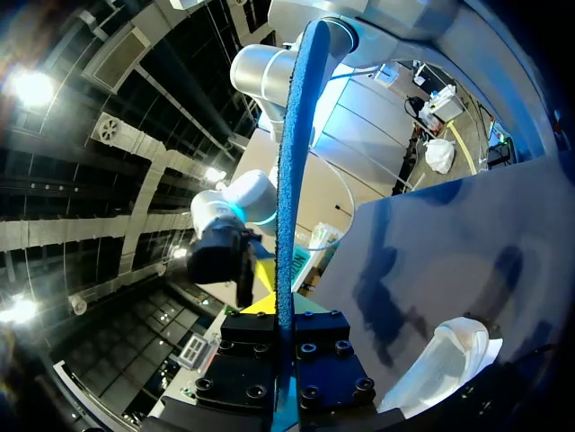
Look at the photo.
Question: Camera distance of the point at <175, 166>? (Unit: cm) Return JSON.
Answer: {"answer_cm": 547.4}

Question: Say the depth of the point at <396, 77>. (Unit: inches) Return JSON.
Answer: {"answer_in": 66.9}

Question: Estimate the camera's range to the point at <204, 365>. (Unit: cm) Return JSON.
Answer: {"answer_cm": 210.3}

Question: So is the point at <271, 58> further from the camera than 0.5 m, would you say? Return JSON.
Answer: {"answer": false}

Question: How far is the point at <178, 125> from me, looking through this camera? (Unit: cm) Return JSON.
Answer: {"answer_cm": 485.4}

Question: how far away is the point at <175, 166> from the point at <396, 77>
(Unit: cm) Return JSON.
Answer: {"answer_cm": 645.5}

